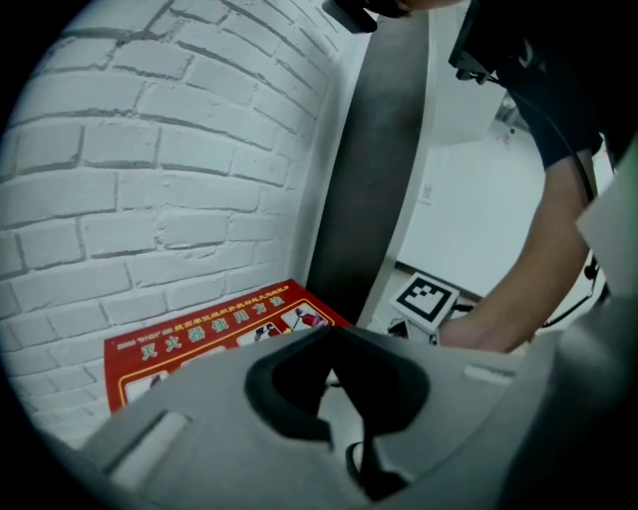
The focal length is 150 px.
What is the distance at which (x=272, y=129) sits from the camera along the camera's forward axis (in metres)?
0.235

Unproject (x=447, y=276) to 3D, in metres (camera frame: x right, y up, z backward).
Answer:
(2.220, -0.395, -2.197)

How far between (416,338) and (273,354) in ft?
0.430

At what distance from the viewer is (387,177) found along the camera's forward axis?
30.2 cm

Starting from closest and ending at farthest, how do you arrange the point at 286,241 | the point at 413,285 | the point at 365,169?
1. the point at 413,285
2. the point at 365,169
3. the point at 286,241

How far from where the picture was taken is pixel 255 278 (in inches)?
13.94

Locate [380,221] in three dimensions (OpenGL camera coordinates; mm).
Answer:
(134, 74, -326)

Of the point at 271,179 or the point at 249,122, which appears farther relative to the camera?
the point at 271,179

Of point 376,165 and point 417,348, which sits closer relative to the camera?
point 417,348

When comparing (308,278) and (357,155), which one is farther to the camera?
(308,278)

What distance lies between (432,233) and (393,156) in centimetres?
266.1

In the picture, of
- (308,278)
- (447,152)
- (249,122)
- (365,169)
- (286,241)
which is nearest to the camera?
(249,122)

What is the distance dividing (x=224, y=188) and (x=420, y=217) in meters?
2.925

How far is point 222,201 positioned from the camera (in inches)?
8.93

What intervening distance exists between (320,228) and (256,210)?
18.4 cm

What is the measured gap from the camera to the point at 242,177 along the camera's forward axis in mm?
237

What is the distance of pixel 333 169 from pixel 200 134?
0.308 metres

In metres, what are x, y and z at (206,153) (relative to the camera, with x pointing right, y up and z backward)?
(-0.176, 0.154, -0.172)

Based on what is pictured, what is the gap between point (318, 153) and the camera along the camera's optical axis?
1.112 ft

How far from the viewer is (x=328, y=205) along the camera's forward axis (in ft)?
1.291

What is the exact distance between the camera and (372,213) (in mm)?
333

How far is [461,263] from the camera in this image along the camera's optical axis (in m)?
2.048

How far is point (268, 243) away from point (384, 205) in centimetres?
28.2
